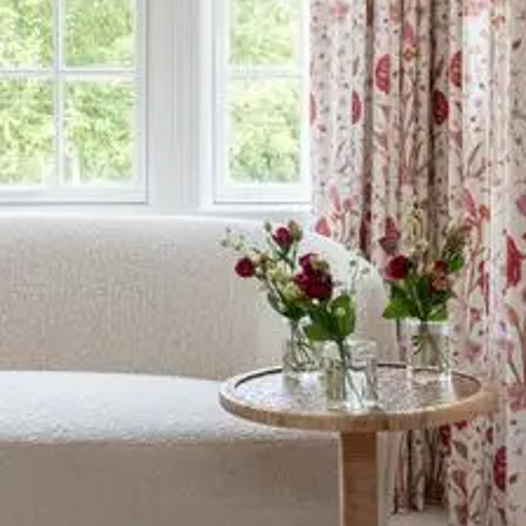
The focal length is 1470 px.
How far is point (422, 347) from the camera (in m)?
3.145
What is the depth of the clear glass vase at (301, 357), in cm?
307.0
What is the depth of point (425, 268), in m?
3.102
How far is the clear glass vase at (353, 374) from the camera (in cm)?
292.3
